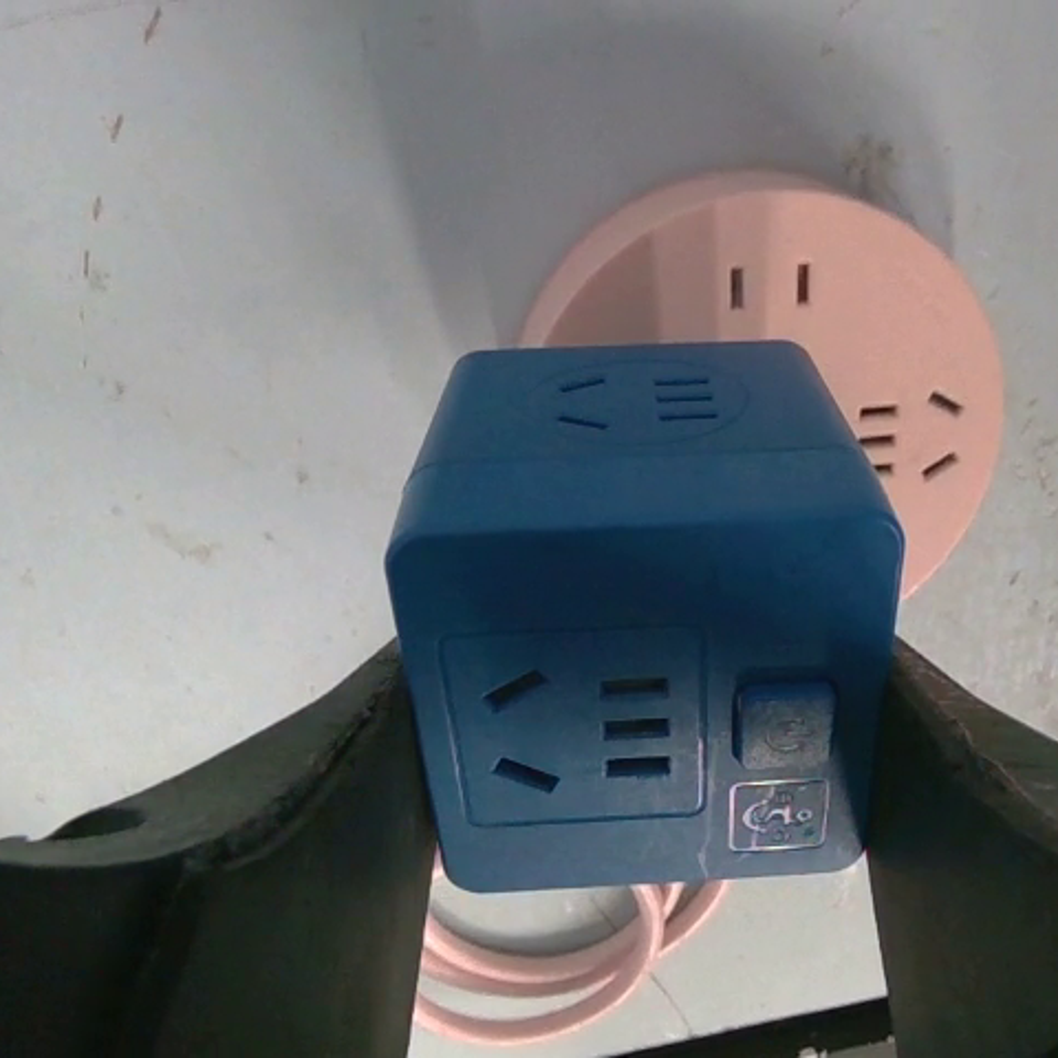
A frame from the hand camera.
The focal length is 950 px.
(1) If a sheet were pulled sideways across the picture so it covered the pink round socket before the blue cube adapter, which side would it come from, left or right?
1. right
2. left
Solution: 1
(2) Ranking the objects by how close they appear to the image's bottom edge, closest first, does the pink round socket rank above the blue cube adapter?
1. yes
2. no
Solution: 2
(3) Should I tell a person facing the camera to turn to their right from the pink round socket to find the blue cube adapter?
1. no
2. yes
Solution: 2
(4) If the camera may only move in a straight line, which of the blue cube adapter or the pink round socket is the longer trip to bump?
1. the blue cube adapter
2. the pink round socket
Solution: 2
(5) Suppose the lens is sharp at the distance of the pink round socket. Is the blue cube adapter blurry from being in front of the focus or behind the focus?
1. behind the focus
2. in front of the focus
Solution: 2
